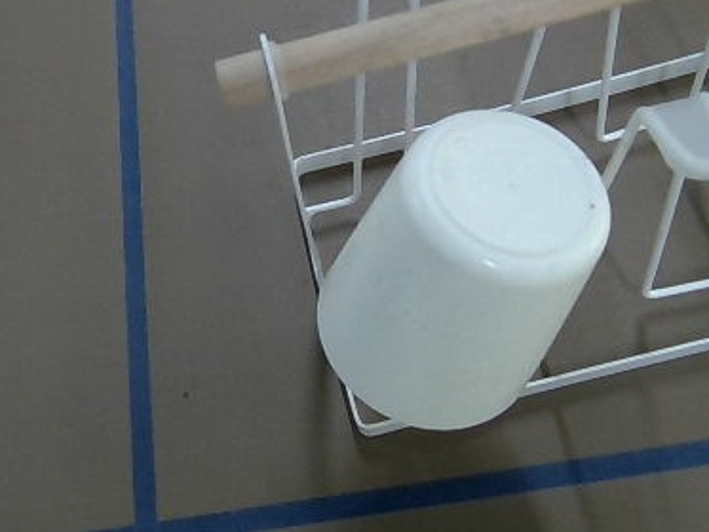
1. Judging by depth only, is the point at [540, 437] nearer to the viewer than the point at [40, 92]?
yes
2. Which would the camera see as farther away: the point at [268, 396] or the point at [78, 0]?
the point at [78, 0]
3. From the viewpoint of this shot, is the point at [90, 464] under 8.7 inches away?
no
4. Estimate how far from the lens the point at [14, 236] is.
about 16.6 inches
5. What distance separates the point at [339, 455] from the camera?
about 14.5 inches
